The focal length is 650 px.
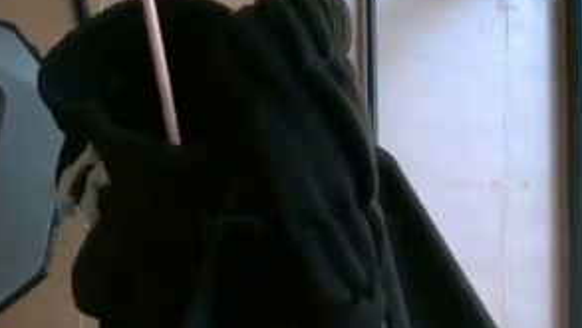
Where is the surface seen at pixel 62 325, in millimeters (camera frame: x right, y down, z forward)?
(-400, 280, 1089)

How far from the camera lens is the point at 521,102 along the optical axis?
4.318ft

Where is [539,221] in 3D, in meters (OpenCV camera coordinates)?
(0.495, 0.116, 1.296)

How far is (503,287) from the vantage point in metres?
1.263

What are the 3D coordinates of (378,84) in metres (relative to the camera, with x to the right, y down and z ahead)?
(0.166, -0.154, 1.255)

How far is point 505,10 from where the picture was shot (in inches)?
52.41

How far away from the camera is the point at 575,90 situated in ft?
4.408

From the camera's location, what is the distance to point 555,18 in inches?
53.45

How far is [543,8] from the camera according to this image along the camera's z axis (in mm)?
1351

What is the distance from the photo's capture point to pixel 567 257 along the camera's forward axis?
4.298 feet

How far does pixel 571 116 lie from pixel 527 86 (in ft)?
0.378

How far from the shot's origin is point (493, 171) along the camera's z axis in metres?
1.286

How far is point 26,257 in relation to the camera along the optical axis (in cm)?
88.4
